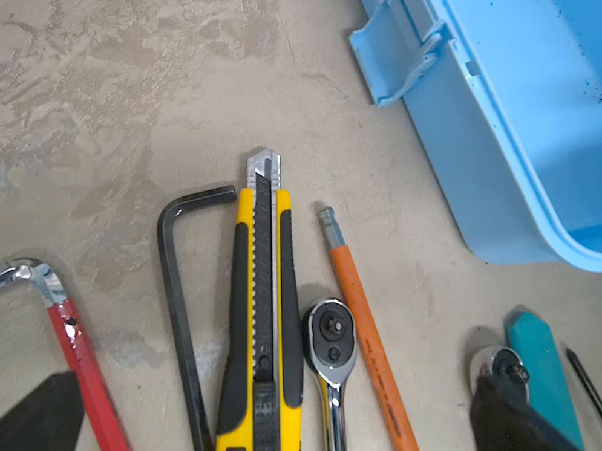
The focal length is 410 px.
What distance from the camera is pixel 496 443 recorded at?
0.307ft

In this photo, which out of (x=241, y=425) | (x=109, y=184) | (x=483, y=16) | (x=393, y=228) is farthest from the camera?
(x=483, y=16)

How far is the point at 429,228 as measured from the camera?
24.3 cm

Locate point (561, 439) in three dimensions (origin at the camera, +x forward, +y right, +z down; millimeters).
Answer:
(79, 45, 34)

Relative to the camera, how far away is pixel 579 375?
0.240 metres

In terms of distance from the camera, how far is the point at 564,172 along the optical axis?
0.265 meters

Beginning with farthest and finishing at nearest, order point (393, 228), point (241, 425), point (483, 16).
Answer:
1. point (483, 16)
2. point (393, 228)
3. point (241, 425)

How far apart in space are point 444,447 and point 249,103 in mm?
200

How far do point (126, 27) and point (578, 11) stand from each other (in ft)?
1.012

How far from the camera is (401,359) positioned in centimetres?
22.8

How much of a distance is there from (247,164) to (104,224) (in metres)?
0.082

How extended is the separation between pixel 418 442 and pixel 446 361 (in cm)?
4.0

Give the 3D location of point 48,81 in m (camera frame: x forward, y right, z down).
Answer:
(0.216, -0.146, -0.078)

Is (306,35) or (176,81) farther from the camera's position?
(306,35)

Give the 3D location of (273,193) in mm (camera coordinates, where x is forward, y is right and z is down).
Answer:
(219, -16, -18)

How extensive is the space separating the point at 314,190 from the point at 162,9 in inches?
5.64

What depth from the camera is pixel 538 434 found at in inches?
3.16

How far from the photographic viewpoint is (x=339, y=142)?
0.242 meters

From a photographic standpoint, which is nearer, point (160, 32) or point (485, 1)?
point (160, 32)

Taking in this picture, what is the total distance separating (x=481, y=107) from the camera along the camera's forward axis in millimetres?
178

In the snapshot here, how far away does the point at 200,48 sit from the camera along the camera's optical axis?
0.775 feet

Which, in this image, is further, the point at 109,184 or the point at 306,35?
the point at 306,35

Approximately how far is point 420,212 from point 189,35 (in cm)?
17.2
